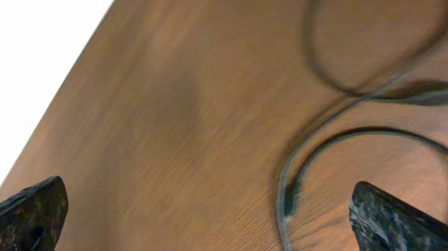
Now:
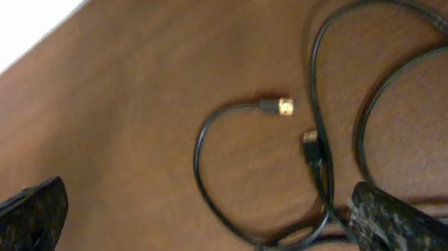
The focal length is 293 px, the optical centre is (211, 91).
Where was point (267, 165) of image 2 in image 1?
[261, 111]
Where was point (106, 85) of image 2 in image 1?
[114, 113]
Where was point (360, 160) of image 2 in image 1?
[325, 72]
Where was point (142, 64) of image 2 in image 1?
[137, 83]
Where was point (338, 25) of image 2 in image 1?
out of view
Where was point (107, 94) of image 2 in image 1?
[117, 120]
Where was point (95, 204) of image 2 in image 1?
[136, 218]
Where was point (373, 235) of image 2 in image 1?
on the gripper
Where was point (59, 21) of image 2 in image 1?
[60, 81]
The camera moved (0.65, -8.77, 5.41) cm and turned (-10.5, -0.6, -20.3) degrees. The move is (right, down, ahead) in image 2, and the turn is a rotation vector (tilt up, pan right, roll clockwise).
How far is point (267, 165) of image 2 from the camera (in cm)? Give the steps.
Match in image 1: (261, 111)
Lens distortion: small
Without the rotation = (261, 111) rotated by (10.5, 0.6, 20.3) degrees = (263, 75)
Disparity in y = 75 - 165 = -90 px
Pixels from centre = 75 - 91 = -16 px
Depth = (focal length · move down - pixels from centre · move ahead) / disparity = (293 · (-8.77) - (-16) · 5.41) / (-90) = (-2569.61 - (-86.56)) / (-90) = -2483.05 / (-90) = 27.6 cm
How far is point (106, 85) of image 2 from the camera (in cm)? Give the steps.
Match in image 1: (114, 113)
Lens distortion: small
Without the rotation = (114, 113) rotated by (10.5, 0.6, 20.3) degrees = (124, 25)
Disparity in y = 25 - 85 = -60 px
Pixels from centre = 25 - 91 = -66 px
Depth = (focal length · move down - pixels from centre · move ahead) / disparity = (293 · (-8.77) - (-66) · 5.41) / (-60) = (-2569.61 - (-357.06)) / (-60) = -2212.55 / (-60) = 36.9 cm
